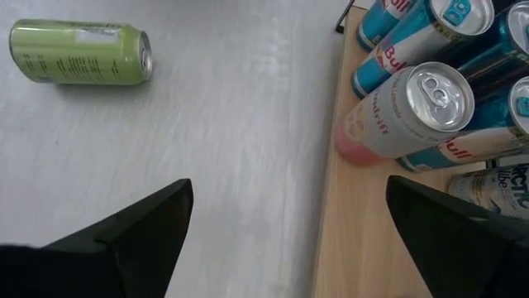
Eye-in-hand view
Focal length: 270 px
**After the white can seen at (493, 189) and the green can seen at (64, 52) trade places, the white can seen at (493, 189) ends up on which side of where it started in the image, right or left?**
left

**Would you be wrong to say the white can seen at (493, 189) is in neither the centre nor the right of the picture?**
yes

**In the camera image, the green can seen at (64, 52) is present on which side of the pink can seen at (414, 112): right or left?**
left

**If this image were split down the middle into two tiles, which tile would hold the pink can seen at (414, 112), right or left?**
right

